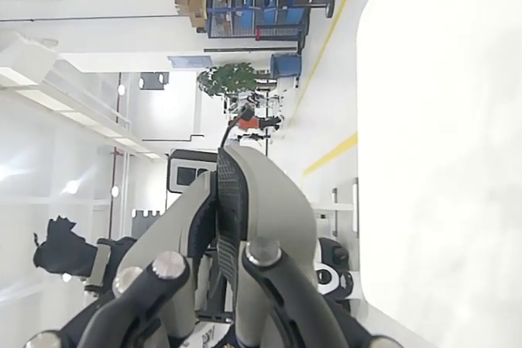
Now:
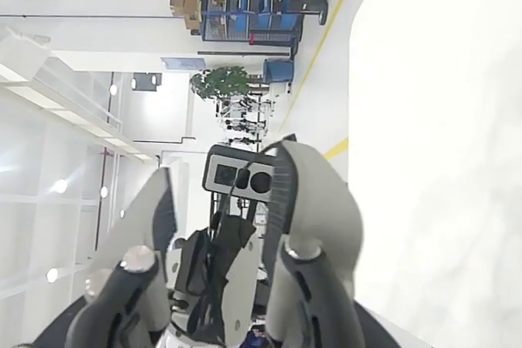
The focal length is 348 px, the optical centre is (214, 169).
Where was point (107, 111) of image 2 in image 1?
[115, 112]
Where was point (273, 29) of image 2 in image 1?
[279, 23]
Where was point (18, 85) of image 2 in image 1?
[27, 89]
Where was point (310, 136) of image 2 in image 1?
[318, 131]
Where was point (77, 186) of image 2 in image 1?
[89, 186]
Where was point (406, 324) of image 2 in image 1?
[415, 324]
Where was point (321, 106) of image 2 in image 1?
[330, 101]
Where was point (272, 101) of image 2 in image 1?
[280, 96]
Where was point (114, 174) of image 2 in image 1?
[124, 173]
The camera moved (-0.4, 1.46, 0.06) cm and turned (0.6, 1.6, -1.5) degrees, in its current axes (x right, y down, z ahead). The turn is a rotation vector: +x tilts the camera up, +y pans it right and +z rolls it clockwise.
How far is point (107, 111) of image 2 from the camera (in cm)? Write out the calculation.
Match in image 1: (115, 112)
Lens distortion: small
Without the rotation = (115, 112) rotated by (-0.6, -1.6, 1.5) degrees = (106, 113)
Shift in y = 113 − 111 = 2 px, too small to triangulate
Depth by eye ≈ 767.2 cm
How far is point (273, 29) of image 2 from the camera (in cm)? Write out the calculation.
Match in image 1: (279, 23)
Lens distortion: small
Without the rotation = (279, 23) rotated by (-0.6, -1.6, 1.5) degrees = (272, 30)
Shift in x = 272 − 273 = -1 px, too small to triangulate
Depth by eye ≈ 454.9 cm
